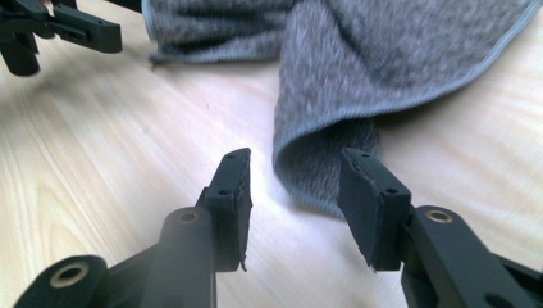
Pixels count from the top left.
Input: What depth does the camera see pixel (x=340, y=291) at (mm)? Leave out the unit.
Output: 117
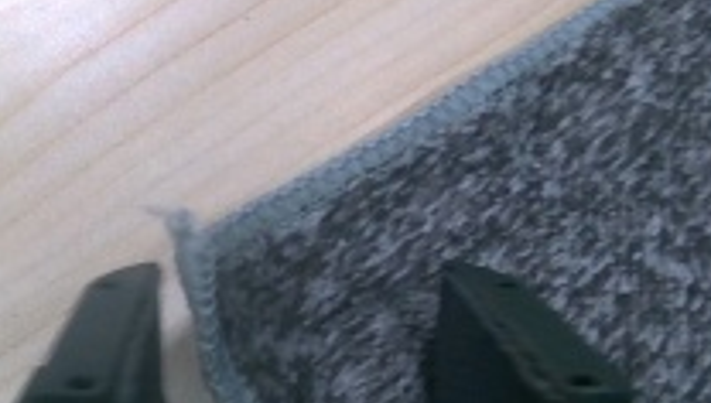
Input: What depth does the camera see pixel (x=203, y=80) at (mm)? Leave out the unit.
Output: 141
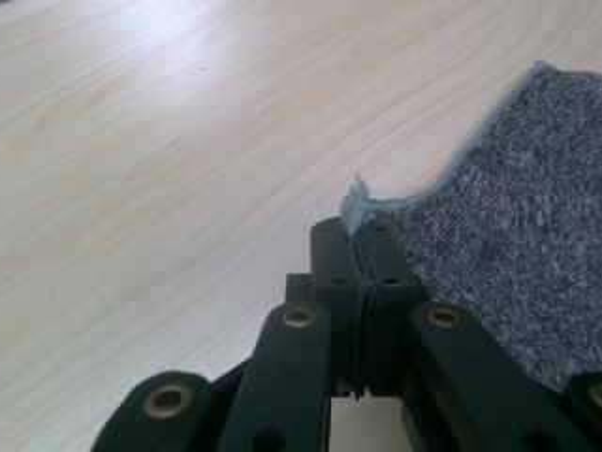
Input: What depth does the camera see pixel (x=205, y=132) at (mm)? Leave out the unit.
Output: 239
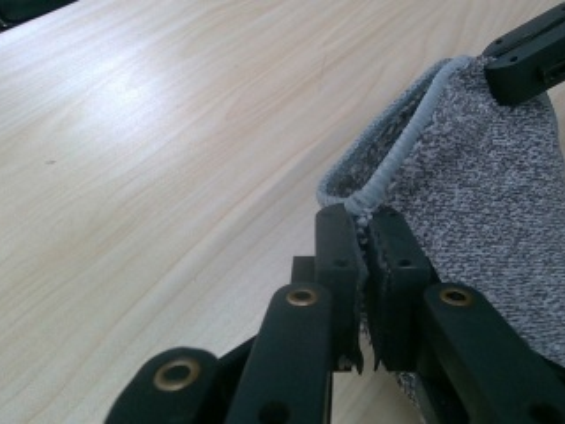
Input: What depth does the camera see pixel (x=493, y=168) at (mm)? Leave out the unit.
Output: 171
